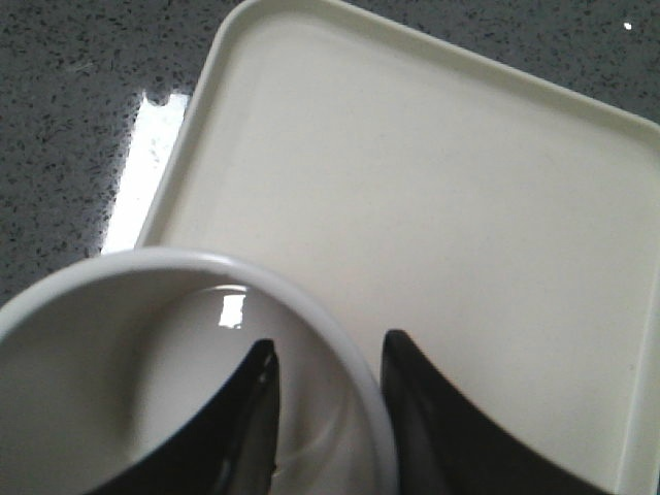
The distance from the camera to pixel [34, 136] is 20 centimeters.
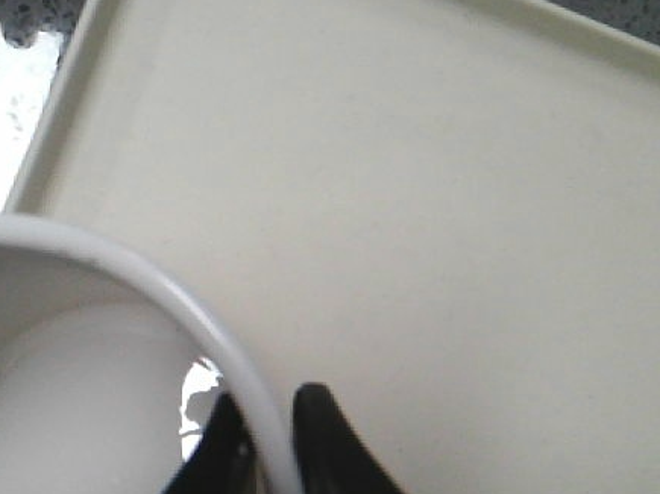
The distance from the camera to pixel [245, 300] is 21 centimeters.
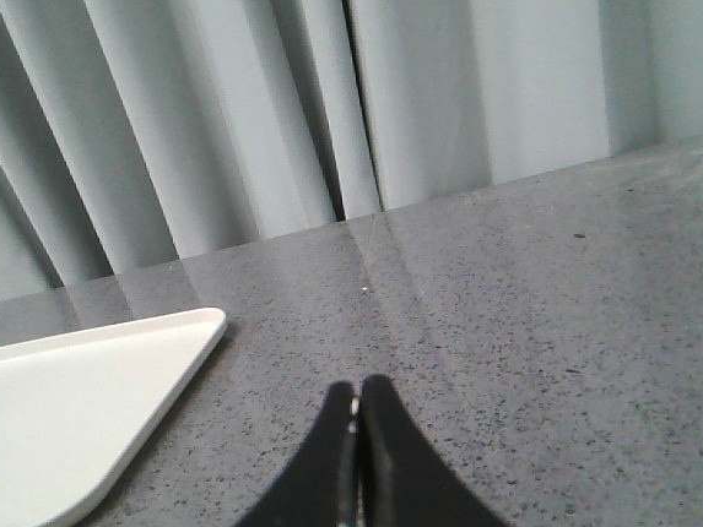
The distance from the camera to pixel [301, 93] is 63 centimeters.
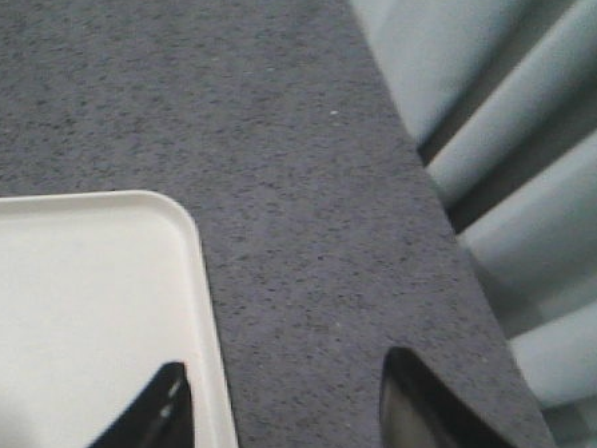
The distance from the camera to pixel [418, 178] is 49 centimeters.
